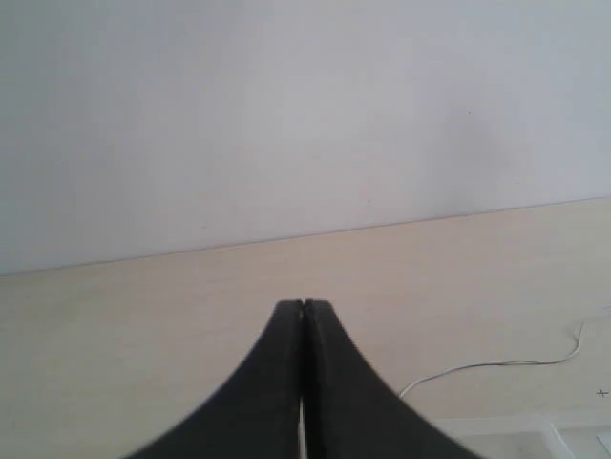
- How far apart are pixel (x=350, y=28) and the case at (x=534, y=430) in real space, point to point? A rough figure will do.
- ~48 centimeters
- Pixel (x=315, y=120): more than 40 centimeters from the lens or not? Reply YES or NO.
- YES
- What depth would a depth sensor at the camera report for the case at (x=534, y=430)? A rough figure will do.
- ~36 centimeters
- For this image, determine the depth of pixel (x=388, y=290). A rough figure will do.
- ~56 centimeters
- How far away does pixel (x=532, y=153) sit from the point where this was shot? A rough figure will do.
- ~72 centimeters
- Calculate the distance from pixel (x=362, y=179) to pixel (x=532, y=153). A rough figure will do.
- ~27 centimeters
